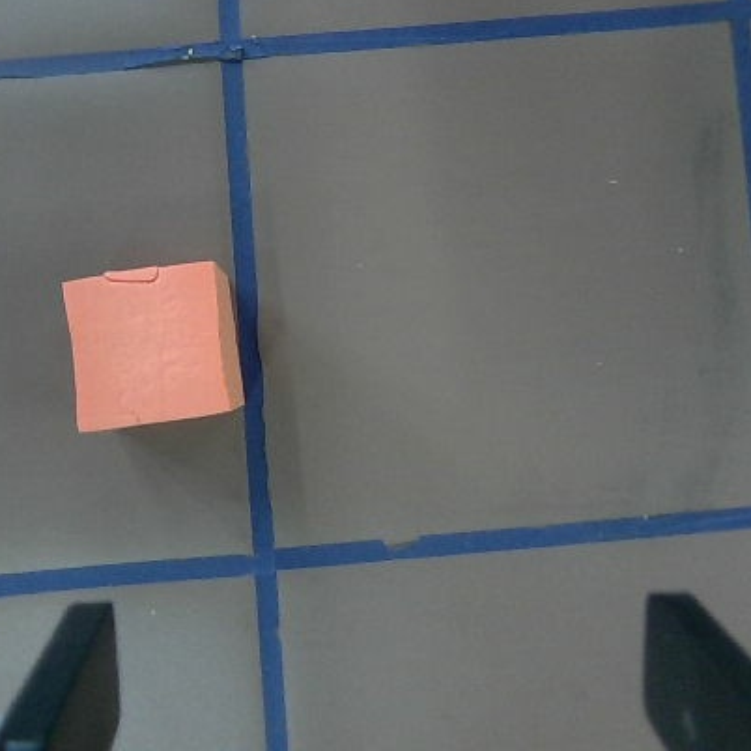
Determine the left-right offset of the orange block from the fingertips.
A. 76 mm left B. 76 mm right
A
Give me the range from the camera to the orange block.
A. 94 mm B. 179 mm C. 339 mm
C
